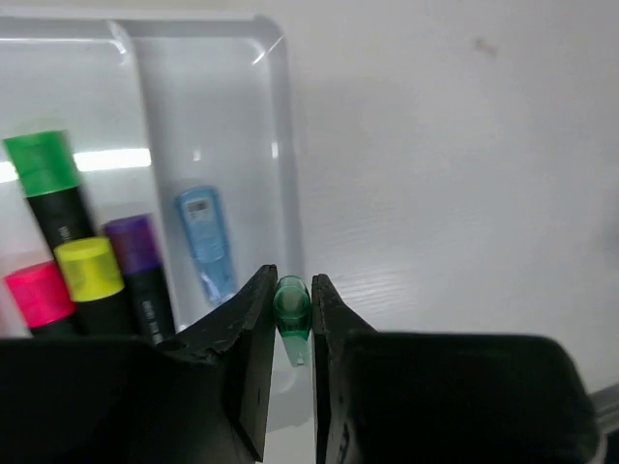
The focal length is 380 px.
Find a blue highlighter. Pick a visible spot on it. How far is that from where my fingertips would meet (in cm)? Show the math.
Where the fingertips would meet: pixel (293, 278), depth ≈ 14.9 cm
Blue highlighter: pixel (198, 207), depth ≈ 24.3 cm
Ahead = object depth − fingertip depth = 24.3 − 14.9 = 9.4 cm
Right of the fingertips ≈ -6.5 cm
Down from the fingertips ≈ -3.5 cm
Straight-line distance = √(ahead² + right² + down²) = √(9.4² + (-6.5)² + (-3.5)²) = 12.0 cm
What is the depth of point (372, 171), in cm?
29.3
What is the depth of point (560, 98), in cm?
34.2
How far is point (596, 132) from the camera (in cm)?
36.6
